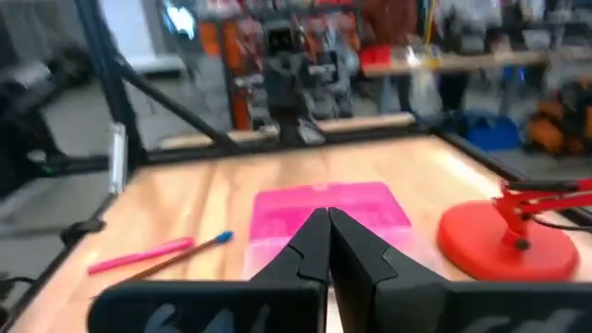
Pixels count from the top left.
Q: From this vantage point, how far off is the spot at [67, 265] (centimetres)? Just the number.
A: 41.0
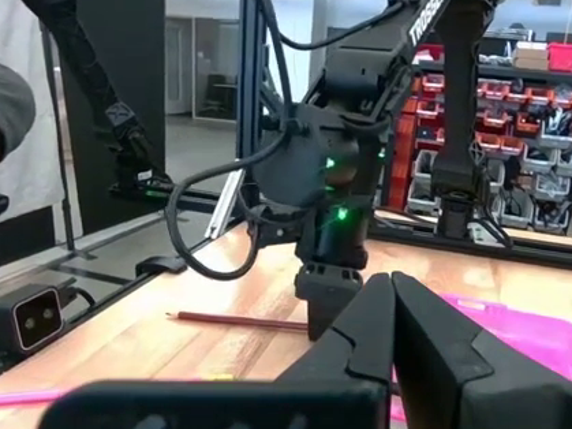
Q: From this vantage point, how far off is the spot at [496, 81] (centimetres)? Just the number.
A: 191.3
